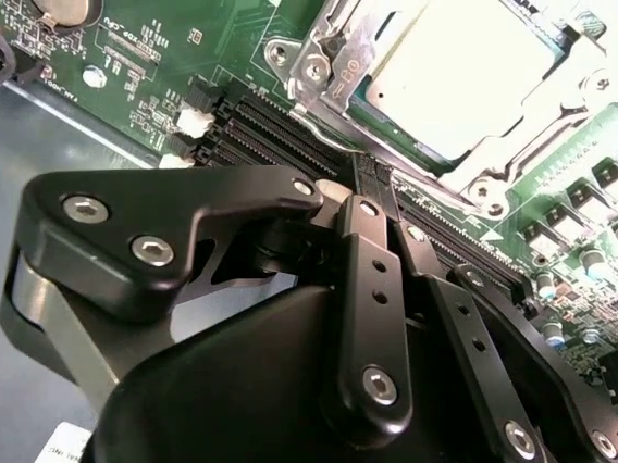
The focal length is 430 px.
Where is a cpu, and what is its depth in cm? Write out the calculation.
Position in the image: (464, 72)
Opposite edges: (408, 32), (518, 116)
Apparent size = √((518 − 408)² + (116 − 32)²) = 138 px
True size ≈ 4.3 cm
Distance from the camera = focal length × true size ÷ apparent size = 430 × 4.3 ÷ 138 = 13.4 cm
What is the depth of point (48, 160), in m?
0.148
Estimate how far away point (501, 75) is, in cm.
12.6
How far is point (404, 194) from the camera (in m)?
0.166
